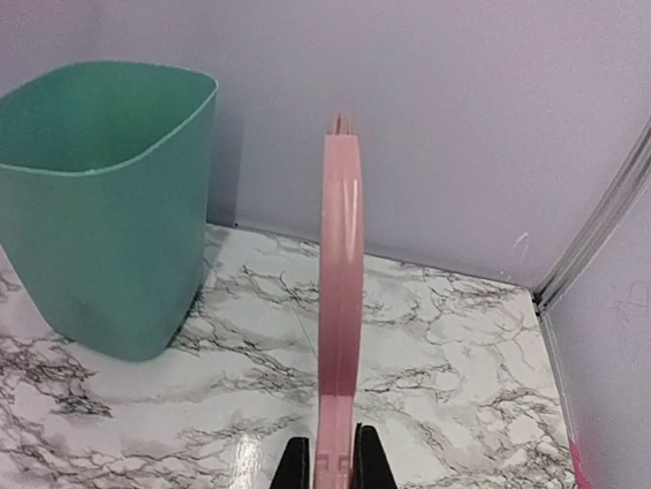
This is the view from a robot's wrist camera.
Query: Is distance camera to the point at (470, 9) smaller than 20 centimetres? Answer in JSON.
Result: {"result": false}
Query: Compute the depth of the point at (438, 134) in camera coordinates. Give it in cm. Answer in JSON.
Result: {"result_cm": 48}
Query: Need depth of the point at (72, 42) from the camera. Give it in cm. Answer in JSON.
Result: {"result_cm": 42}
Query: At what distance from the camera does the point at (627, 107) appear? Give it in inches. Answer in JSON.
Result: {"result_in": 16}
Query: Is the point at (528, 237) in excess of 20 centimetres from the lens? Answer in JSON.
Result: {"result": true}
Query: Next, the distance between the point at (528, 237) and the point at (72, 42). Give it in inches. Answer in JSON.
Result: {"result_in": 29}
